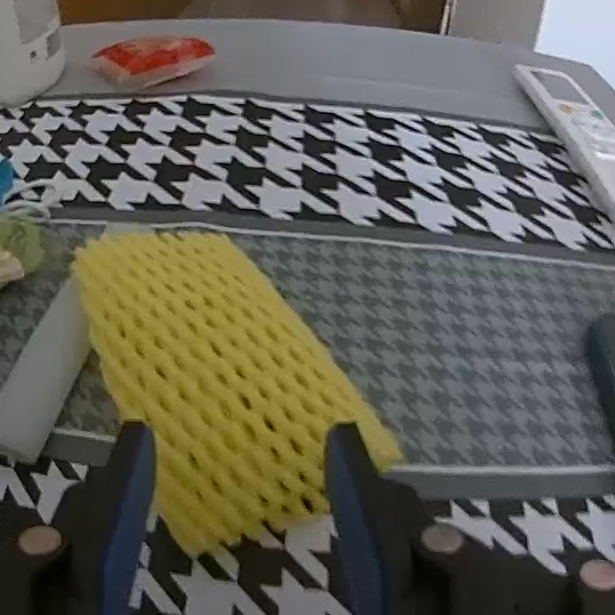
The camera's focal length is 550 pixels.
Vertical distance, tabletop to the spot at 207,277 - 0.8 inches
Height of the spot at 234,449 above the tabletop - 0.6 inches
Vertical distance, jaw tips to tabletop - 1.2 inches
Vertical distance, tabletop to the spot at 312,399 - 0.7 inches
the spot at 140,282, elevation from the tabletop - 0.9 inches
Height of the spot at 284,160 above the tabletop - 0.0 inches
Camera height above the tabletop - 5.9 inches
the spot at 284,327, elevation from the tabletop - 0.7 inches
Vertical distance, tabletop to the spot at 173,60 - 0.8 inches
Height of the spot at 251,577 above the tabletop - 0.0 inches
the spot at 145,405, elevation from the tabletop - 0.8 inches
